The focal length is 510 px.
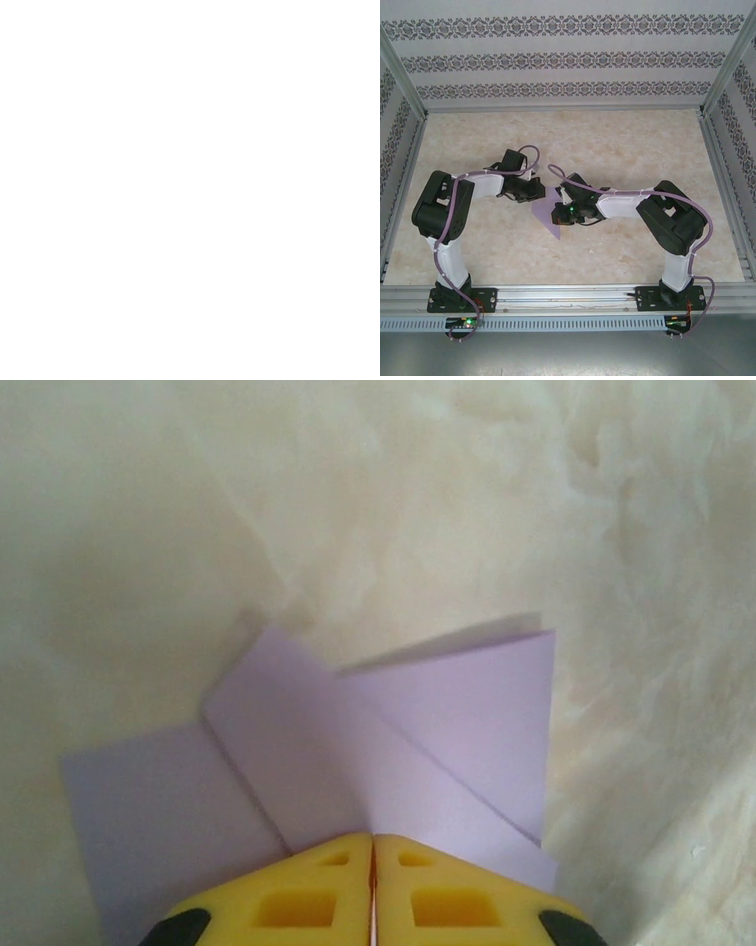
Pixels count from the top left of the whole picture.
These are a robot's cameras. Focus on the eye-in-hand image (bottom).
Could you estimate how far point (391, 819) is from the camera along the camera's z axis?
0.324 ft

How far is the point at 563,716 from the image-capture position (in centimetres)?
13.2

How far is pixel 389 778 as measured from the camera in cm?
9.6

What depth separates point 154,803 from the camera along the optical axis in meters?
0.070

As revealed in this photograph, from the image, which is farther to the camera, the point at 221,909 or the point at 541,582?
the point at 541,582

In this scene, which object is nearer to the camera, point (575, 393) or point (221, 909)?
point (221, 909)

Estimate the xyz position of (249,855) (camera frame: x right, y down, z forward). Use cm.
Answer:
(-2.1, 3.1, 8.1)

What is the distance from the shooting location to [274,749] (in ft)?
0.263

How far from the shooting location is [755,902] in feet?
0.975

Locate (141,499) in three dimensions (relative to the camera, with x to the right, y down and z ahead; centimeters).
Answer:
(-3.0, -2.1, 6.3)

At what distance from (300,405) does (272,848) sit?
7.0 cm

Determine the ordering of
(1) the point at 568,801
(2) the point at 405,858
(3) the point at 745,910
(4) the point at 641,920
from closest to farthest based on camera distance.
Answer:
(2) the point at 405,858 → (1) the point at 568,801 → (4) the point at 641,920 → (3) the point at 745,910

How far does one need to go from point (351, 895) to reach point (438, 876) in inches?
0.55

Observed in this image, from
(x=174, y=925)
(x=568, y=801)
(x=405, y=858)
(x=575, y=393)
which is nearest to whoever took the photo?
(x=174, y=925)

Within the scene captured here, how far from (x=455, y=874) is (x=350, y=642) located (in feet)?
0.133

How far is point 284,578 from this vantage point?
7.7 cm

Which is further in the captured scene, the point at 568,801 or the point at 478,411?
the point at 568,801

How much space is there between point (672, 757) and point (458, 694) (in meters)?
0.122

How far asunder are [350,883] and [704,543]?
6.46 inches

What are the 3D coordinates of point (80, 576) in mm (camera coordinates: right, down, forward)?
(-36, -10, 60)

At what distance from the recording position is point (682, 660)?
173mm

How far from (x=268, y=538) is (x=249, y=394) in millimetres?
19

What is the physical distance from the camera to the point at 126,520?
0.204 feet
